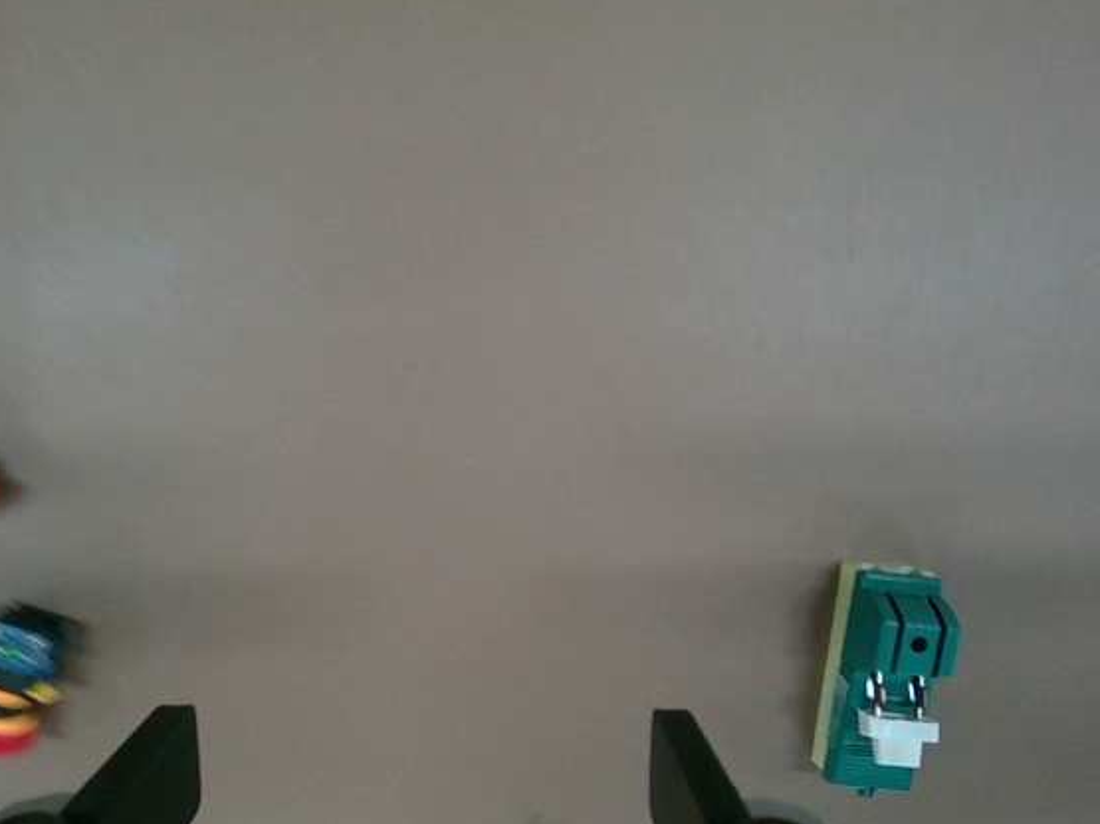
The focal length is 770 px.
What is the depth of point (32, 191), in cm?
40.2
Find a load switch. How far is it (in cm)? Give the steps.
Pixel: (892, 676)
Edge pixels: (868, 795), (906, 567)
Span in pixels = √((906 − 868)² + (795 − 567)²) = 231 px
Physical span ≈ 13.0 cm
Distance from the camera = focal length × physical span ÷ span in pixels = 770 × 13.0 ÷ 231 = 43.3 cm
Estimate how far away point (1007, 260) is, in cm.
41.3
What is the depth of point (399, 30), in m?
0.394
